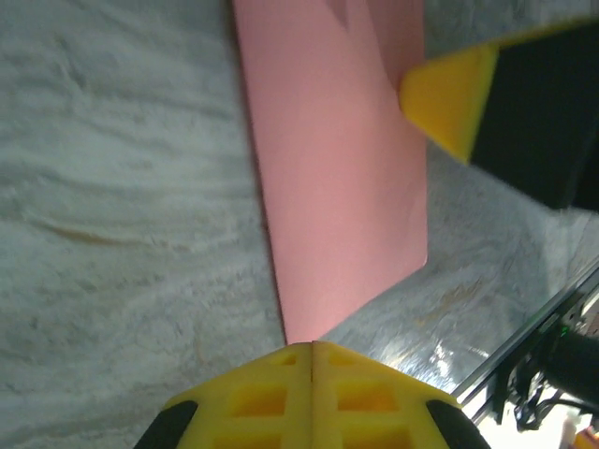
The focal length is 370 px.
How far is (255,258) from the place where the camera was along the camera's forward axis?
13.3cm

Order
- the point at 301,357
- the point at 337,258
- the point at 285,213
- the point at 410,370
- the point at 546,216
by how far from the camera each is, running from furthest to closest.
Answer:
1. the point at 546,216
2. the point at 410,370
3. the point at 337,258
4. the point at 285,213
5. the point at 301,357

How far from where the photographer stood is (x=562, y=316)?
38.9cm

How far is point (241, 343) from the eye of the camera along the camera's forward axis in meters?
0.14

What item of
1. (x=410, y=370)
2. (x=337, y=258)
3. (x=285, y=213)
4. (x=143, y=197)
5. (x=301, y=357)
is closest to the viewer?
(x=301, y=357)

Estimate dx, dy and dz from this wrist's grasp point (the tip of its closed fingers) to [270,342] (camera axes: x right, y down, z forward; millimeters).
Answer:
(-15, 12, 54)

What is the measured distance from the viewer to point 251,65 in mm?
116

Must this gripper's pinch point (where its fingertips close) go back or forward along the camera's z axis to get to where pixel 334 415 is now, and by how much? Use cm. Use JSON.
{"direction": "back", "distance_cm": 3.4}

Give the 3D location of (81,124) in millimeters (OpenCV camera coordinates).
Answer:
(-55, -25, 91)

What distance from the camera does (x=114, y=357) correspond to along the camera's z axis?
0.357 feet

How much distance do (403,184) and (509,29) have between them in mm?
121

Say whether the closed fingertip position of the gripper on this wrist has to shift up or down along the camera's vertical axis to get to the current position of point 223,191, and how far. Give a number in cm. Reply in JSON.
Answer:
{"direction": "up", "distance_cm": 4.6}

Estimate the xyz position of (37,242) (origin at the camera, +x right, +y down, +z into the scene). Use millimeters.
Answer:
(-66, 4, 90)

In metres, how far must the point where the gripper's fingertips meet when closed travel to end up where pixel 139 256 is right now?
0.06

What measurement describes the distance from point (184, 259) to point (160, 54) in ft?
0.20

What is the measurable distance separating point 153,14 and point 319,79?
0.06 m

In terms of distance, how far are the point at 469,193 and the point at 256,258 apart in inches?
5.89

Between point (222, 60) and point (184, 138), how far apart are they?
1.04 inches

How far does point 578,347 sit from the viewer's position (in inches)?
13.87

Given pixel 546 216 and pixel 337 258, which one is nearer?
pixel 337 258

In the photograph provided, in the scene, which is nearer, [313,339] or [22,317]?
[22,317]

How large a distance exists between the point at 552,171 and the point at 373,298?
98mm

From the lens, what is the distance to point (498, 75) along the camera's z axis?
112 mm

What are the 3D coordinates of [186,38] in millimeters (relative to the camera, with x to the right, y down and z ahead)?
(-33, -52, 102)

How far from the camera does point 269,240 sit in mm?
135

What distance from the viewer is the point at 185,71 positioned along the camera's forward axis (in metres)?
0.10
